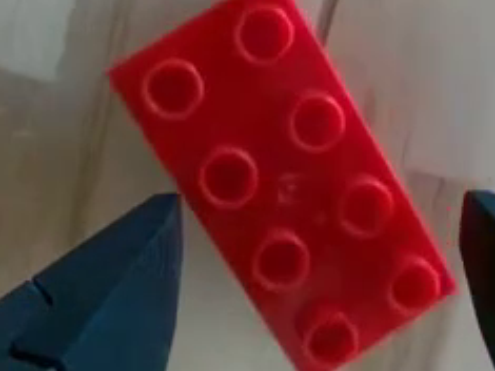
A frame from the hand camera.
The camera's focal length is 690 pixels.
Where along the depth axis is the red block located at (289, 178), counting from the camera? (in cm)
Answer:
About 11.0cm
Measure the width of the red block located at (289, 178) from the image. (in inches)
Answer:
About 1.2in
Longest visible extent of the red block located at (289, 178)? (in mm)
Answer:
About 61mm
